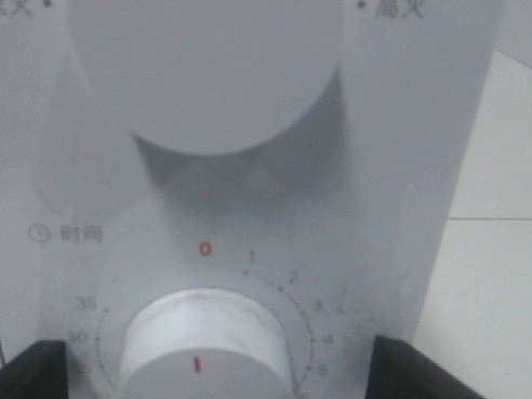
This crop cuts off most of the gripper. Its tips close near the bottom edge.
Input: fingers to the timer knob how far
Use centimeters.
Output: 1.3 centimetres
